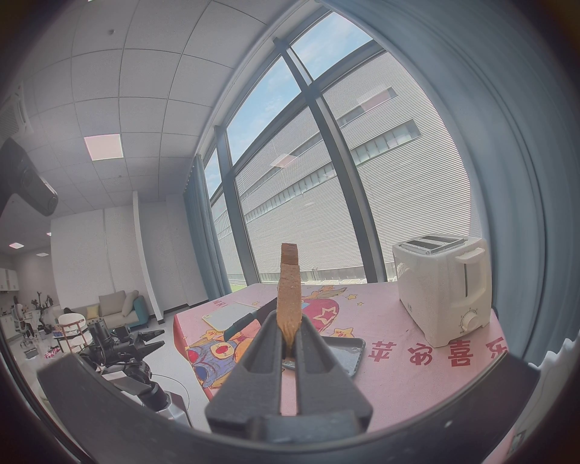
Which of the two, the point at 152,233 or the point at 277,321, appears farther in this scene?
the point at 152,233

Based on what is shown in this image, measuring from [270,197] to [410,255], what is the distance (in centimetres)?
133.8

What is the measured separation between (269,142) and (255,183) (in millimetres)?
454

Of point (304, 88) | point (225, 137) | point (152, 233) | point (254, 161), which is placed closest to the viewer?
point (304, 88)

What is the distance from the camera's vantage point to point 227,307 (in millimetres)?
702

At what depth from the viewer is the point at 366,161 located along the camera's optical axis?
2.696ft

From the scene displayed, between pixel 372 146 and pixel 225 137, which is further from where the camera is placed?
pixel 225 137

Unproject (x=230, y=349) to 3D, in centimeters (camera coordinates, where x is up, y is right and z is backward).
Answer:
(-31.9, -16.1, -34.7)

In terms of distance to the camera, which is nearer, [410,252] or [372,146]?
[410,252]

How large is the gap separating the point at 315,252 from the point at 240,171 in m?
1.353

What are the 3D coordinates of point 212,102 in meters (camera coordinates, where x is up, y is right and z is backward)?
(1.657, -0.986, -1.531)

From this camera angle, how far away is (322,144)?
98.4 centimetres

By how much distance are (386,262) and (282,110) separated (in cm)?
137.2

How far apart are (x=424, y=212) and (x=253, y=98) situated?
78.51 inches

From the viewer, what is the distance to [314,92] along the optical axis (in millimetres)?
871

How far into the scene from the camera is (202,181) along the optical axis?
2338mm

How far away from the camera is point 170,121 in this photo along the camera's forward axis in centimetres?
151.0

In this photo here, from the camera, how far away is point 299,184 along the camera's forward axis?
1199 millimetres

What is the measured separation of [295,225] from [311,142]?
2.184 feet

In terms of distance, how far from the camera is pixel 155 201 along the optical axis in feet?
10.188

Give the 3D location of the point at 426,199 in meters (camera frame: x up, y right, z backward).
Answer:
(0.162, 0.695, -0.631)

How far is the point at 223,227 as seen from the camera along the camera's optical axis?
2310 mm

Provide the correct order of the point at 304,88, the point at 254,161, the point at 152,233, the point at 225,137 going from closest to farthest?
the point at 304,88
the point at 254,161
the point at 225,137
the point at 152,233
